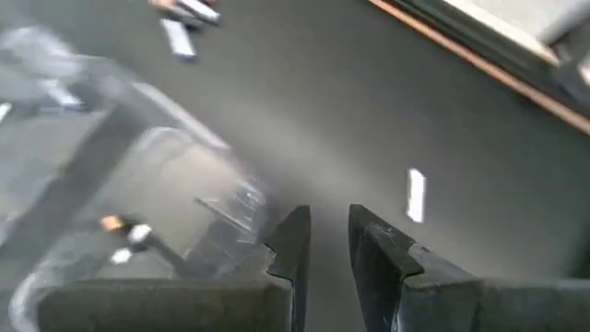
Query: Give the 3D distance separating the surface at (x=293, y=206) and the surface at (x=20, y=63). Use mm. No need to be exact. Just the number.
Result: 326
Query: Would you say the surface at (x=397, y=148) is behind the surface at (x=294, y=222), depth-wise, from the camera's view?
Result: Yes
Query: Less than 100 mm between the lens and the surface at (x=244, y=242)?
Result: No
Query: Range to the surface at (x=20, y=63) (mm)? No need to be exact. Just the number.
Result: 314
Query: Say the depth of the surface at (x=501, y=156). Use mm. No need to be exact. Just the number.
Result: 275
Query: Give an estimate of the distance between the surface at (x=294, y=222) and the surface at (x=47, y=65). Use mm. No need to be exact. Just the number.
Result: 366
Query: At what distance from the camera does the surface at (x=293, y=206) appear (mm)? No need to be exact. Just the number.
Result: 277
